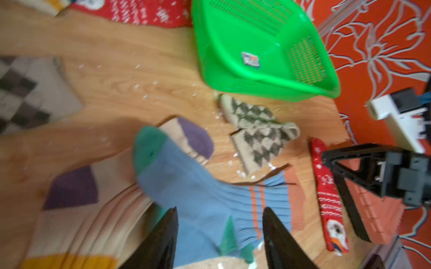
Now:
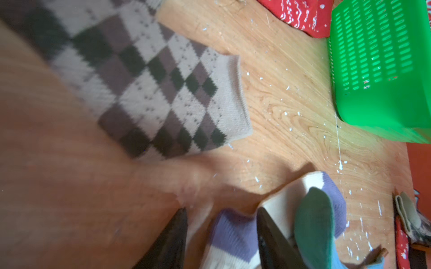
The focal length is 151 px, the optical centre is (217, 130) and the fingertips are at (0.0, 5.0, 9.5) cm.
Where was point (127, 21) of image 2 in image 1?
out of view
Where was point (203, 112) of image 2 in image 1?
[20, 101]
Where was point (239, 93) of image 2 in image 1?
[66, 82]
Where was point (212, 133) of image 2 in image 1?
[34, 115]
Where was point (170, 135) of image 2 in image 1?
out of view
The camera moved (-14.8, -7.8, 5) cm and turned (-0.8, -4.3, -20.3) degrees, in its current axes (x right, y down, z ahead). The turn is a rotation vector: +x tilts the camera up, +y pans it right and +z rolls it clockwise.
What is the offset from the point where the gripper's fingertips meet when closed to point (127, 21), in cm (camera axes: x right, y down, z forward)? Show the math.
In image 1: out of view, so can't triangulate
Depth by eye ≈ 7.8 cm
Right of the camera ≈ -4.7 cm
Down from the camera ≈ -5.3 cm
From the fingertips = (right, down, depth) - fingertips = (-4.7, -5.3, 7.8) - (0.0, 5.0, 9.5) = (-4.7, -10.3, -1.7) cm
Would closing now pinch that exact spot? no
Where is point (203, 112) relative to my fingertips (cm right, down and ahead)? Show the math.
In image 1: (20, 101)
Lens distortion: small
Without the rotation = (20, 101) rotated by (0.8, 4.3, 20.3) degrees = (67, 42)
Shift in x = 67 - 203 = -136 px
Pixels from centre = 67 - 217 = -150 px
Depth = (focal length * move right - pixels from centre * move ahead) / shift = (151 * (-14.8) - (-150) * 5) / (-136) = (-2234.8 - (-750)) / (-136) = -1484.8 / (-136) = 10.9 cm
Right of the camera = (x - centre x) * depth / focal length = (203 - 217) * 10.9 / 151 = -1.0 cm
Down from the camera = (y - centre y) * depth / focal length = (112 - 130) * 10.9 / 151 = -1.3 cm
From the fingertips = (right, down, depth) - fingertips = (-1.0, -1.3, 10.9) - (0.0, 5.0, 9.5) = (-1.0, -6.3, 1.4) cm
Would closing now pinch that exact spot? no
